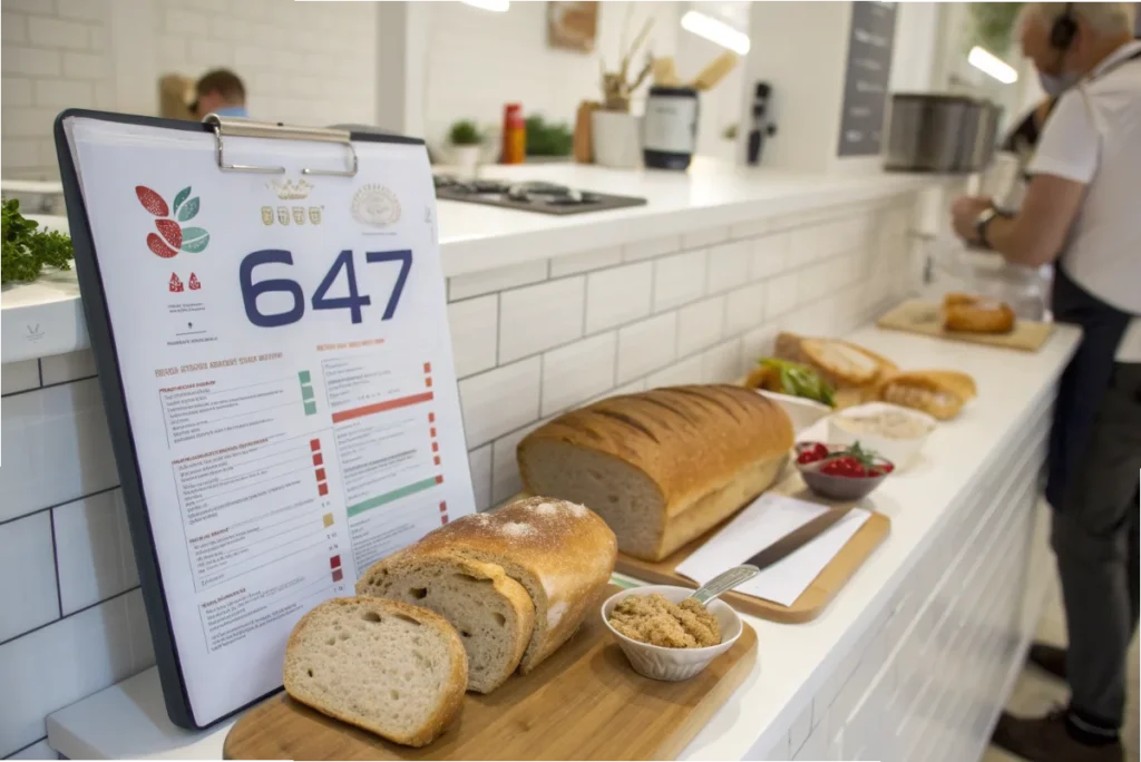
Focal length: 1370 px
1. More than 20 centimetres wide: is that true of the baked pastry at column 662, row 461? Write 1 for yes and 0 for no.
0
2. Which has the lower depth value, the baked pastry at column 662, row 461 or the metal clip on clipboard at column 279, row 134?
It's the metal clip on clipboard.
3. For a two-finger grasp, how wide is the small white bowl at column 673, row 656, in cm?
Something like 7.4 centimetres.
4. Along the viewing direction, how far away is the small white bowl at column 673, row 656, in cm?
Its depth is about 79.6 centimetres.
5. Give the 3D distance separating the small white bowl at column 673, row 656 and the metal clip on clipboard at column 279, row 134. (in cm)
Approximately 37.4 centimetres.
